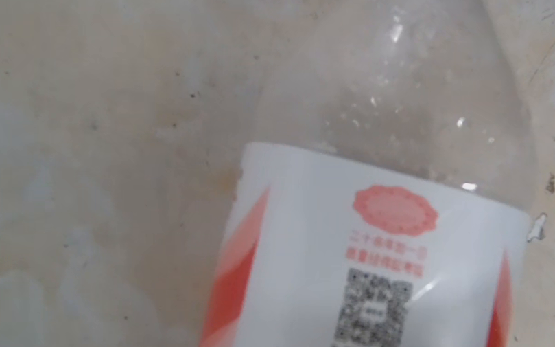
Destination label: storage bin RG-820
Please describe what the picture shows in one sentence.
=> The picture shows a clear plastic bottle with a white and red label bearing a QR code, against a pale, mottled surface.
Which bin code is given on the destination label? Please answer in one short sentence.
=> The bin code given is RG-820.
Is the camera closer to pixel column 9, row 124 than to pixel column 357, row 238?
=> No.
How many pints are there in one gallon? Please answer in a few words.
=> Eight pints
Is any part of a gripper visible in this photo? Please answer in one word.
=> No
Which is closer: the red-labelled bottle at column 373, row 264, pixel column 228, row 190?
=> The red-labelled bottle at column 373, row 264.
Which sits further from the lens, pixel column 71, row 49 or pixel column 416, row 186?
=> Pixel column 71, row 49.
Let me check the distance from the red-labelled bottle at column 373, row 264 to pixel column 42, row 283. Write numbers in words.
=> Ninety-five millimetres.
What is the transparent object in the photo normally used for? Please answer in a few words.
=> Holding drinks
